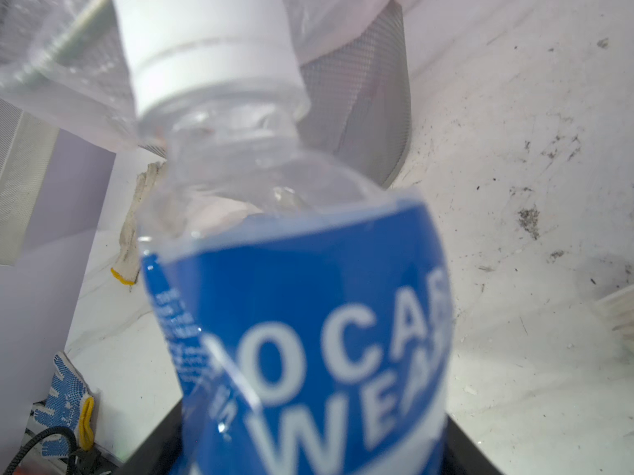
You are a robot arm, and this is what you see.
Query: Point (151,449) or point (550,77), farther from camera?
Result: Point (550,77).
Query: Depth estimate for point (542,142), please.
Result: Approx. 0.273 m.
Query: Order point (20,360) and point (382,111) by distance to the camera: which is closest?
Result: Point (382,111).
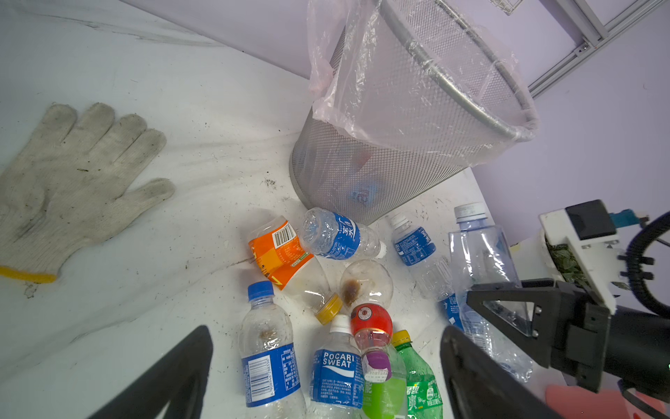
Query: Point (527,49) or point (563,333), farther from camera?
Result: Point (527,49).
Query: Depth estimate for point (234,351), please.
Result: Approx. 0.278 m.
Query: Order point (87,242) and point (600,211) by distance to the camera: which is closest?
Result: Point (600,211).
